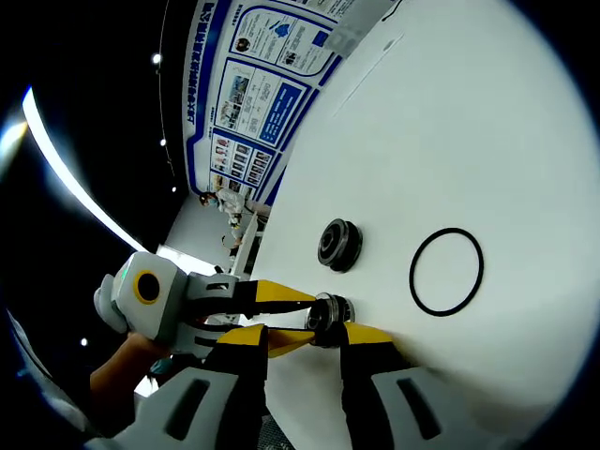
Seen from the camera, the spot at pixel (427,127) lies at a depth of twelve centimetres.
The camera sees the spot at pixel (283,97) at a depth of one hundred ninety-four centimetres.
Subtracting the depth of the spot at pixel (204,282) from that of the spot at pixel (309,279) gives five centimetres.
